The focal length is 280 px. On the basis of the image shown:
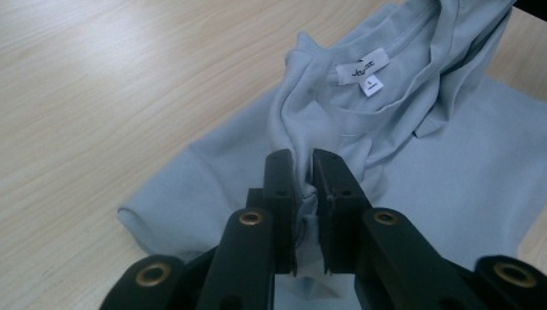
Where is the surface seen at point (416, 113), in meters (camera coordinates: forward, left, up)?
(0.240, -0.121, 0.035)

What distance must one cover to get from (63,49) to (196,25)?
12.7cm

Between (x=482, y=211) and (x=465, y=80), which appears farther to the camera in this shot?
(x=465, y=80)

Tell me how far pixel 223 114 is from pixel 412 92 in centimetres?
15.9

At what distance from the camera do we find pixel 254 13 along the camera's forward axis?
32.7 centimetres

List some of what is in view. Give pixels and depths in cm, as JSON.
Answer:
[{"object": "shirt", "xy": [456, 161], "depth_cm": 24.8}, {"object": "white neck label", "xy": [363, 67], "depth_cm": 22.1}]

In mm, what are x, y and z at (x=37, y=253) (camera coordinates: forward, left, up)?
(171, 144, -60)

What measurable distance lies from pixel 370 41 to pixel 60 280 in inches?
10.48

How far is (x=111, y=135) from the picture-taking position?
0.720 ft

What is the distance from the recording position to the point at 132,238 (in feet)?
0.599

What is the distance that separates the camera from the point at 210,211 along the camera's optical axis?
182mm

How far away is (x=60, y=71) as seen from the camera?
0.246 meters

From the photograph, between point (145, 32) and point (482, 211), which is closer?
point (482, 211)

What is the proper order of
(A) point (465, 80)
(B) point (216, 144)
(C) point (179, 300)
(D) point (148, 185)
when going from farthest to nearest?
(A) point (465, 80), (B) point (216, 144), (D) point (148, 185), (C) point (179, 300)

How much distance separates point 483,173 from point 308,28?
0.230 metres

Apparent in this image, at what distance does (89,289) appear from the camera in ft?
0.540

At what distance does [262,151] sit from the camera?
22.1cm

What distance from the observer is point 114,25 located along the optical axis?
0.285m
